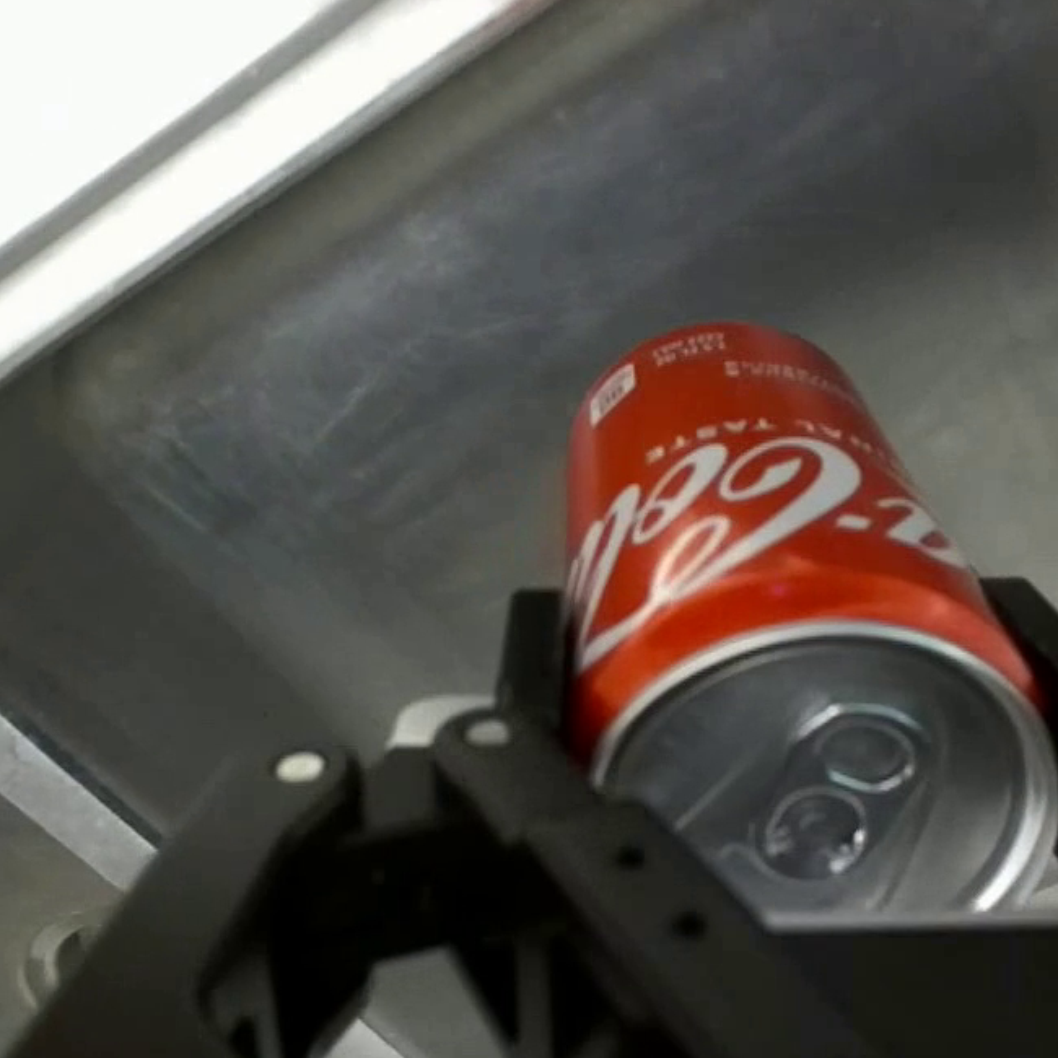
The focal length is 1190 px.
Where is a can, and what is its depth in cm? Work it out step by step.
Position in the image: (746, 502)
Opposite edges: (568, 628), (993, 612)
Span in pixels = √((993 − 568)² + (628 − 612)²) = 425 px
Actual span ≈ 5.1 cm
Depth = focal length × actual span ÷ span in pixels = 1190 × 5.1 ÷ 425 = 14.3 cm
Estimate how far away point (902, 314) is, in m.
0.39
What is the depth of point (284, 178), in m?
0.24
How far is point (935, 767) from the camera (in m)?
0.14
